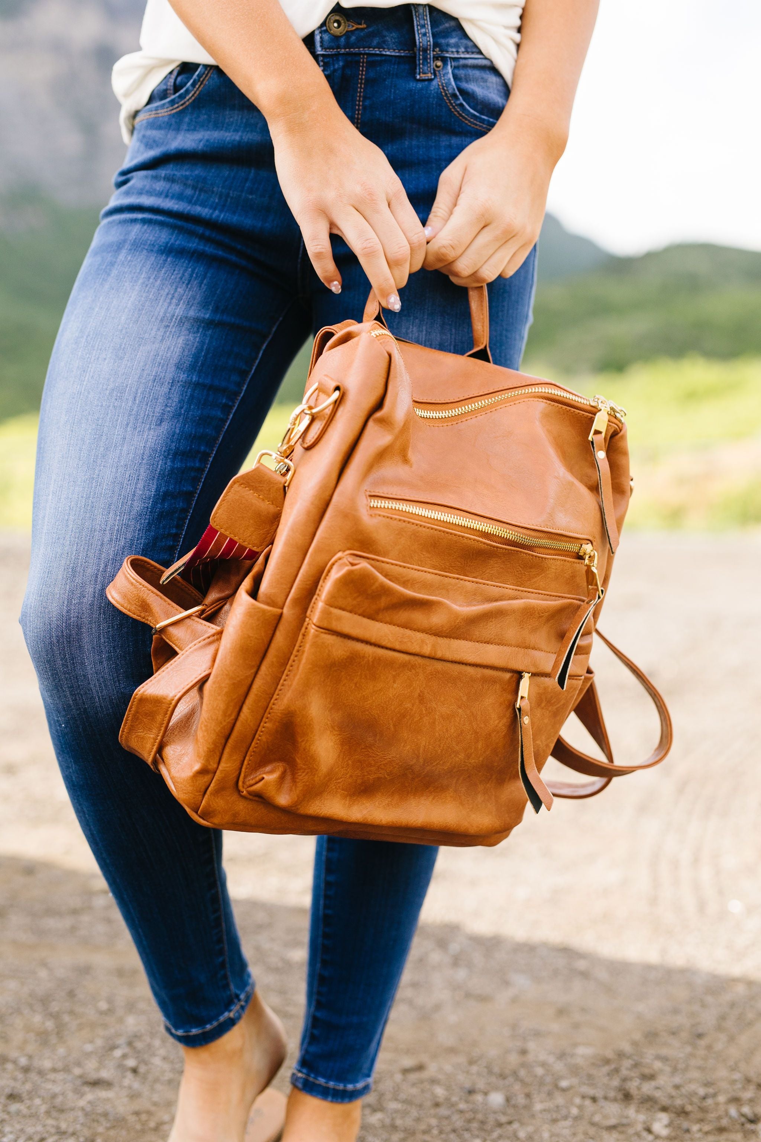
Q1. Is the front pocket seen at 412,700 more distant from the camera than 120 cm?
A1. No.

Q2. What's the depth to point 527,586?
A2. Around 82.7 cm.

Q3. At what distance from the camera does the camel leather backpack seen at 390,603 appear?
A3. About 76.0 cm.

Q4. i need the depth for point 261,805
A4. About 76.6 cm from the camera.

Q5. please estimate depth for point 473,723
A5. Its depth is about 81.1 cm.

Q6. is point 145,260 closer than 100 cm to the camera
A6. Yes.

